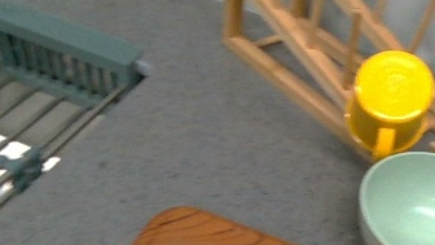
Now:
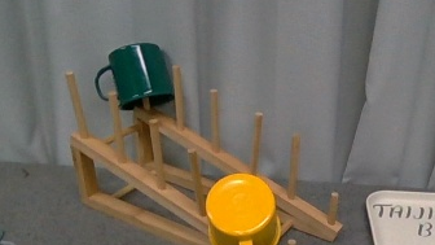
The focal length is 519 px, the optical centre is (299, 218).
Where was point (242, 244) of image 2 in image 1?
[383, 131]
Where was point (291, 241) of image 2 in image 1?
[434, 144]
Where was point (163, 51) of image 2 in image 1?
out of view
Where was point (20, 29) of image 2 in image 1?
out of view
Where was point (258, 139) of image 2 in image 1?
[427, 20]
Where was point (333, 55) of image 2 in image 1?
out of view
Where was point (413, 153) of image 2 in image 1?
out of view
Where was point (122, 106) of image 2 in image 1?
out of view
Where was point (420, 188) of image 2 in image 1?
out of view
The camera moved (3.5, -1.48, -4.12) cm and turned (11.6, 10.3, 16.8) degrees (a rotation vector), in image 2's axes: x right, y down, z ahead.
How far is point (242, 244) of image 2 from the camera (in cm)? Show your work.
Match in image 1: (383, 131)
Lens distortion: small
Corrected for the turn = (383, 131) rotated by (-11.6, -10.3, -16.8) degrees = (277, 229)
Disparity in x = 277 - 242 = 35 px
Pixels from centre = 277 - 299 = -22 px
Depth = (focal length * move right - pixels from centre * move ahead) / disparity = (519 * 3.5 - (-22) * (-4.12)) / 35 = (1816.5 - 90.64) / 35 = 1725.86 / 35 = 49.3 cm
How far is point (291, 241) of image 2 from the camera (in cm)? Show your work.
Match in image 1: (434, 144)
Lens distortion: small
Corrected for the turn = (434, 144) rotated by (-11.6, -10.3, -16.8) degrees = (327, 228)
Disparity in x = 327 - 291 = 36 px
Pixels from centre = 327 - 299 = 28 px
Depth = (focal length * move right - pixels from centre * move ahead) / disparity = (519 * 3.5 - 28 * (-4.12)) / 36 = (1816.5 - (-115.36)) / 36 = 1931.86 / 36 = 53.7 cm
